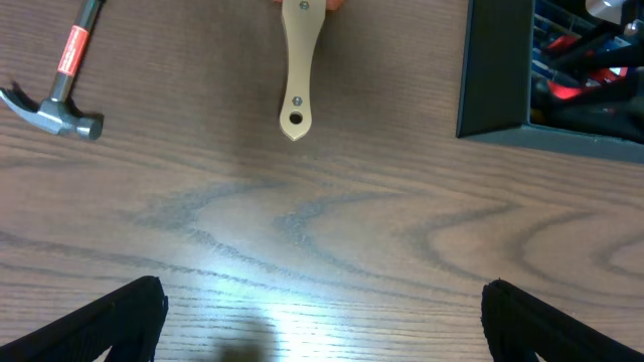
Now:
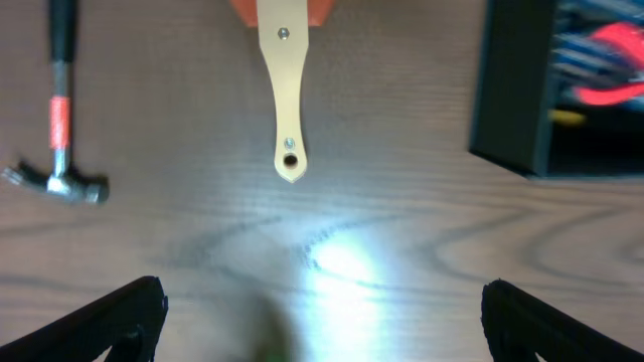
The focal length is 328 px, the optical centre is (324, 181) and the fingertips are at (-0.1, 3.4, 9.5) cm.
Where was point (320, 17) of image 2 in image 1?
[335, 3]
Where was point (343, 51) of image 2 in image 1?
[350, 36]
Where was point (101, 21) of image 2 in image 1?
out of view
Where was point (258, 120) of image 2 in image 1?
[267, 83]
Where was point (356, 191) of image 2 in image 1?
[352, 163]
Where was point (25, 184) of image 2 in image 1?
[15, 108]
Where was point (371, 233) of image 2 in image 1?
[364, 211]
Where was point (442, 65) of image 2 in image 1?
[433, 60]
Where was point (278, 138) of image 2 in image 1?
[286, 96]
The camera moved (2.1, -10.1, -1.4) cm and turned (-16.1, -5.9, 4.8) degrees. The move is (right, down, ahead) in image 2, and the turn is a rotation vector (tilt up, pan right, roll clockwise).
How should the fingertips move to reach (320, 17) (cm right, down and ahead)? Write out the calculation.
Match in image 1: (335, 3)
Lens distortion: small
Without the rotation = (335, 3) rotated by (16.1, 5.9, -4.8) degrees = (353, -146)
Shift in y = -146 - 17 = -163 px
Pixels from centre = -146 - 181 = -327 px
Depth = (focal length * move down - pixels from centre * move ahead) / shift = (328 * (-10.1) - (-327) * (-1.4)) / (-163) = (-3312.8 - 457.8) / (-163) = -3770.6 / (-163) = 23.1 cm
Right of the camera: about -0.3 cm
Down from the camera: about -11.7 cm
From the fingertips = (right, down, depth) - fingertips = (-0.3, -11.7, 23.1) - (-0.1, 3.4, 9.5) = (-0.2, -15.1, 13.6) cm
Between the fingers? no
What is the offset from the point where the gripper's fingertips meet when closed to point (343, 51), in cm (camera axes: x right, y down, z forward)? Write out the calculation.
Match in image 1: (350, 36)
Lens distortion: small
Without the rotation = (350, 36) rotated by (16.1, 5.9, -4.8) degrees = (374, -101)
Shift in y = -101 - 51 = -152 px
Pixels from centre = -101 - 181 = -282 px
Depth = (focal length * move down - pixels from centre * move ahead) / shift = (328 * (-10.1) - (-282) * (-1.4)) / (-152) = (-3312.8 - 394.8) / (-152) = -3707.6 / (-152) = 24.4 cm
Right of the camera = (x - centre x) * depth / focal length = (343 - 324) * 24.4 / 328 = 1.4 cm
Down from the camera = (y - centre y) * depth / focal length = (51 - 181) * 24.4 / 328 = -9.7 cm
From the fingertips = (right, down, depth) - fingertips = (1.4, -9.7, 24.4) - (-0.1, 3.4, 9.5) = (1.5, -13.1, 14.9) cm
Between the fingers? no
